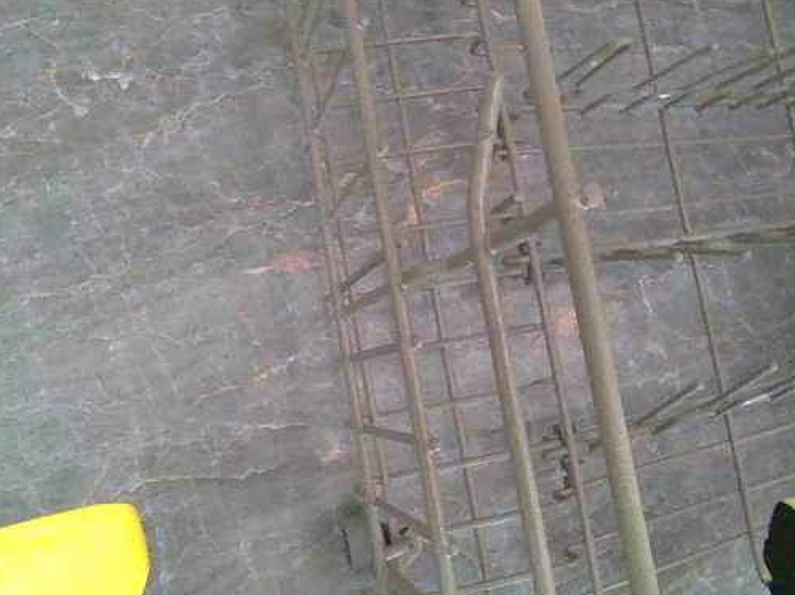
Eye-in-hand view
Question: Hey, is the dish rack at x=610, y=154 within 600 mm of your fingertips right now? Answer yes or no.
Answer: yes

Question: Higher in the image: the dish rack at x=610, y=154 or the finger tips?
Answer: the dish rack at x=610, y=154

